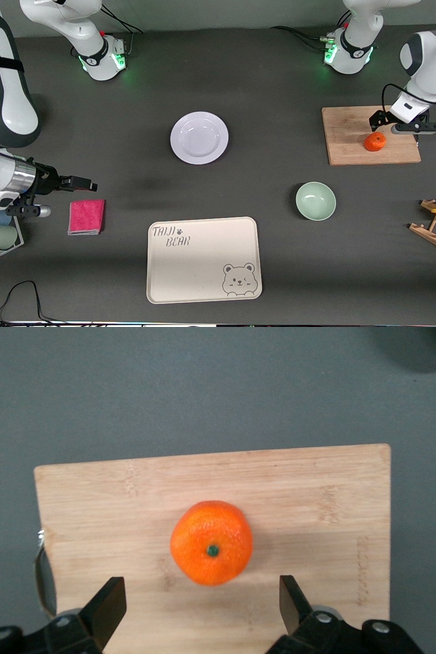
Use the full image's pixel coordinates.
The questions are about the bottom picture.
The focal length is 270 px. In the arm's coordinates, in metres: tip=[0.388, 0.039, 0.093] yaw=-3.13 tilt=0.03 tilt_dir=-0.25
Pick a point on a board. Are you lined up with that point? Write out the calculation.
Board: at (307, 504)
Where the gripper would land: (207, 573)
Gap right in the picture ≈ 0.089 m
Gap up in the picture ≈ 0.044 m
Picture right, in the arm's axes = (cos(yaw), sin(yaw)) = (cos(-3.13), sin(-3.13)) = (-1.000, -0.012)
Picture up, in the arm's axes = (-sin(yaw), cos(yaw)) = (0.012, -1.000)
Move = gap right × picture right + gap up × picture up = 0.089 × (-1.000, -0.012) + 0.044 × (0.012, -1.000) = (-0.088, -0.045) m
Target = tip + move = (0.388, 0.039) + (-0.088, -0.045) = (0.300, -0.006) m
Distance to move = √((-0.088)² + (-0.045)²) = 0.099 m
Lined up (within 0.02 m)? 0.099 ≥ 0.02, so no
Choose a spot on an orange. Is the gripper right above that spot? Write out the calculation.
Orange: at (211, 542)
Where the gripper would land: (207, 573)
Gap right in the picture ≈ 0.003 m
Gap up in the picture ≈ 0.024 m
Picture right, in the arm's axes = (cos(yaw), sin(yaw)) = (cos(-3.13), sin(-3.13)) = (-1.000, -0.012)
Picture up, in the arm's axes = (-sin(yaw), cos(yaw)) = (0.012, -1.000)
Move = gap right × picture right + gap up × picture up = 0.003 × (-1.000, -0.012) + 0.024 × (0.012, -1.000) = (-0.003, -0.024) m
Target = tip + move = (0.388, 0.039) + (-0.003, -0.024) = (0.385, 0.015) m
Distance to move = √((-0.003)² + (-0.024)²) = 0.024 m
Lined up (within 0.02 m)? 0.024 ≥ 0.02, so no
